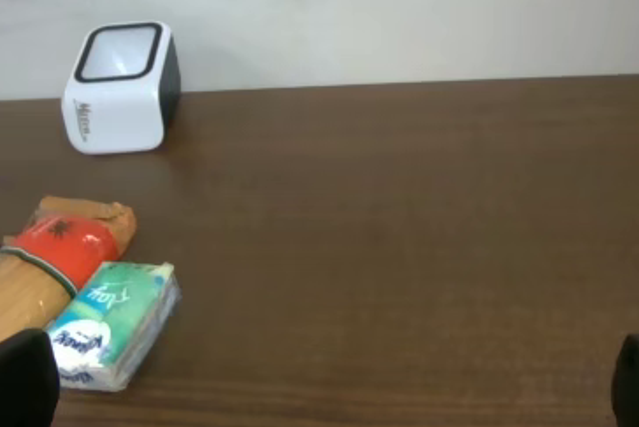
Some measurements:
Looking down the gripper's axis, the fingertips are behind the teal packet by 16.1cm.
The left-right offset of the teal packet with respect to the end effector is 12.1cm to the left.
